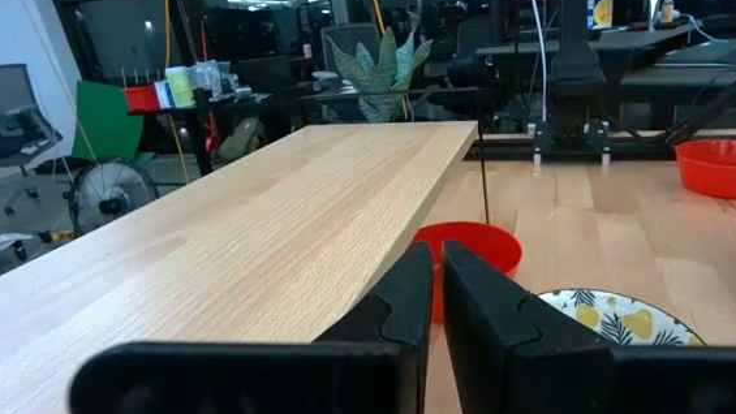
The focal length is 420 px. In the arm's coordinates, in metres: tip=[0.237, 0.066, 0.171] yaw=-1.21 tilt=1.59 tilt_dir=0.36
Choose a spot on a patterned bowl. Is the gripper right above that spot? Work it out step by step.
Patterned bowl: pixel (622, 318)
Where the gripper would land: (445, 384)
Offset right in the image ≈ 0.133 m
Offset up in the image ≈ 0.152 m
Image right, in the arm's axes = (cos(yaw), sin(yaw)) = (cos(-1.21), sin(-1.21)) = (0.353, -0.936)
Image up, in the arm's axes = (-sin(yaw), cos(yaw)) = (0.936, 0.353)
Move = offset right × image right + offset up × image up = 0.133 × (0.353, -0.936) + 0.152 × (0.936, 0.353) = (0.189, -0.071) m
Goal = tip + move = (0.237, 0.066) + (0.189, -0.071) = (0.426, -0.005) m
Distance to move = √(0.189² + (-0.071)²) = 0.202 m
Lined up (within 0.02 m)? 0.202 ≥ 0.02, so no
